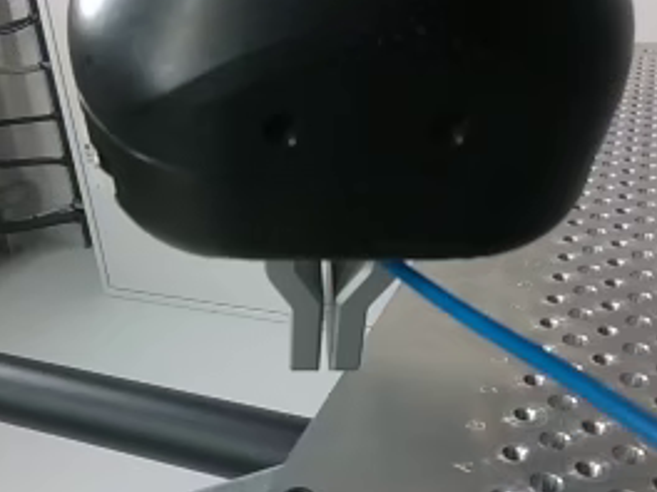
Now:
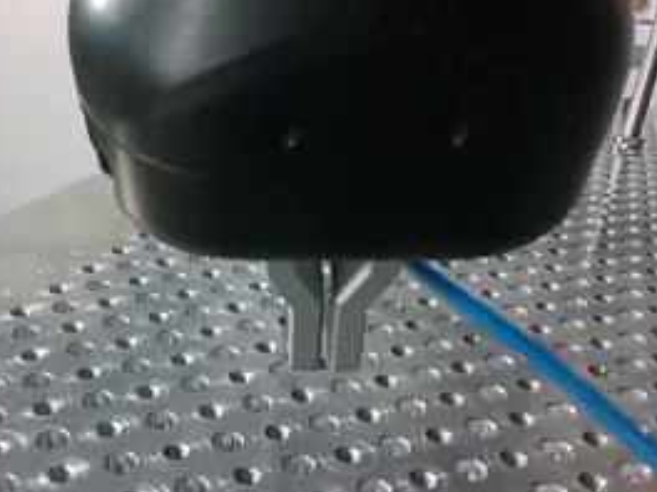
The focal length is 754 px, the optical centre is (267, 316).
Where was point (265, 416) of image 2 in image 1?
out of view
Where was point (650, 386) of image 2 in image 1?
out of view
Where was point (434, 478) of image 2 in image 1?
out of view
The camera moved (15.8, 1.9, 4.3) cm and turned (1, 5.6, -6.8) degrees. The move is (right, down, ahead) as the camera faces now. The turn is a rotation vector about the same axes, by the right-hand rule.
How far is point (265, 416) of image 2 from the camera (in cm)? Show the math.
In image 1: out of view, so can't triangulate
Depth by eye ~ 21.0 cm
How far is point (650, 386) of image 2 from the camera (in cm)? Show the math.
In image 1: out of view, so can't triangulate
Depth by eye ~ 24.0 cm
